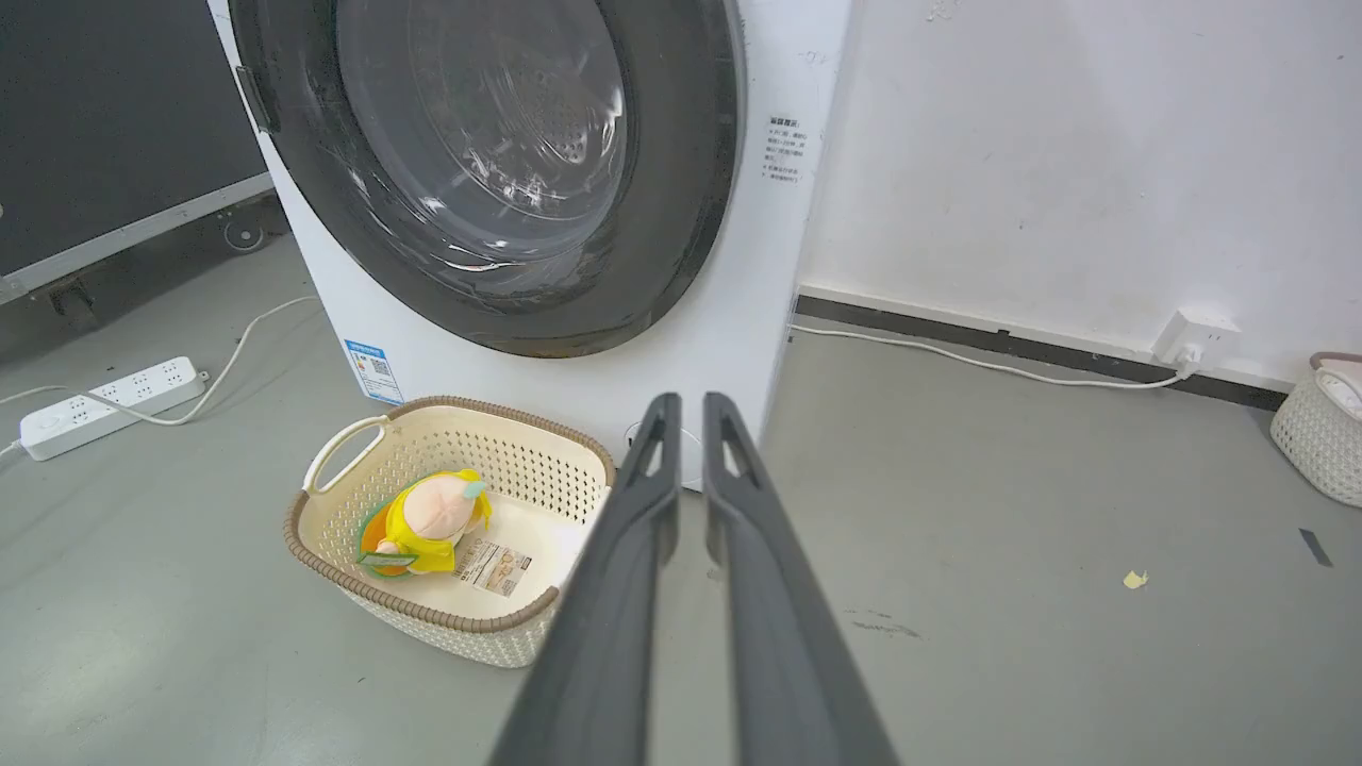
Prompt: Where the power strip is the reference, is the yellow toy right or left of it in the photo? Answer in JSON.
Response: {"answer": "right"}

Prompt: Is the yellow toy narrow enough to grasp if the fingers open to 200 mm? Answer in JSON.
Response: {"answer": true}

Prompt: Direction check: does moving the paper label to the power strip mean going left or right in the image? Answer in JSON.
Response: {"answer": "left"}

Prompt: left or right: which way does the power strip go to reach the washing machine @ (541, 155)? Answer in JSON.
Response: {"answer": "right"}

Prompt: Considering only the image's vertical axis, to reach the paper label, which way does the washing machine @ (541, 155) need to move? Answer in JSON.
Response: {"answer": "down"}

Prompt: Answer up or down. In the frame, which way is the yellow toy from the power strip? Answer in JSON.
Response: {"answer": "down"}

